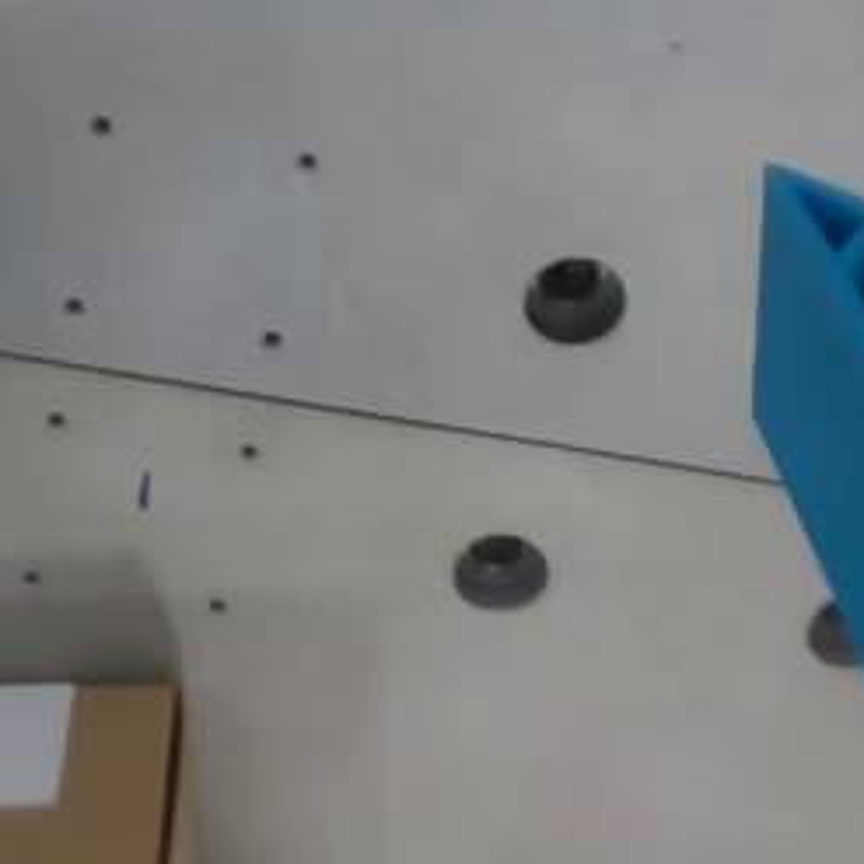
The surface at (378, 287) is 0.0 cm above the table.
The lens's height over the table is 33.1 cm.
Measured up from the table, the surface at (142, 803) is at 3.8 cm.
